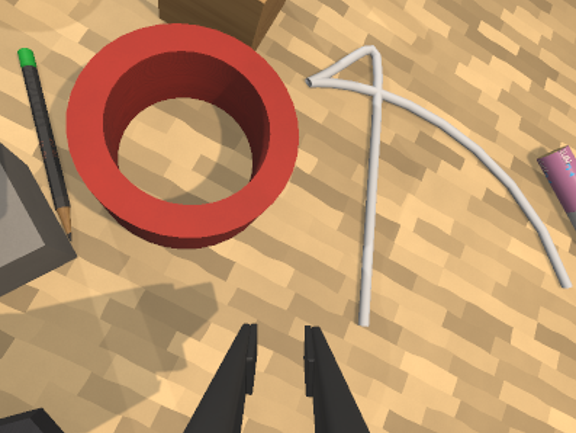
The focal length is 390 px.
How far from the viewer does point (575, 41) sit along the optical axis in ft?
1.095

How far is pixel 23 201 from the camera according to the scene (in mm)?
156

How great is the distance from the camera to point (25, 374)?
0.612ft

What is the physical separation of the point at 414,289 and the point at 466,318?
4.1 centimetres

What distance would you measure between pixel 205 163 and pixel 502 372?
229mm

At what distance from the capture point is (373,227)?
0.801ft

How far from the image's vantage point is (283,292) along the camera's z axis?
0.228 metres

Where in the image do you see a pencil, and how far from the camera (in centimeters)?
[45,137], 20.2 centimeters

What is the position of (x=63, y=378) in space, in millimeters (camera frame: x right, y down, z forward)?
(-110, 79, 190)

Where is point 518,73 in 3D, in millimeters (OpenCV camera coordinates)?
(179, -112, 310)

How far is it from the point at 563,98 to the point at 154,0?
1.030 feet

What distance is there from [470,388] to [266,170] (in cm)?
18.9

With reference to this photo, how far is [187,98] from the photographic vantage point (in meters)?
0.233

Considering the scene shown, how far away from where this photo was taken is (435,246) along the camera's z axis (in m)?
0.261

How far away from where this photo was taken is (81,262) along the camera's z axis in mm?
202
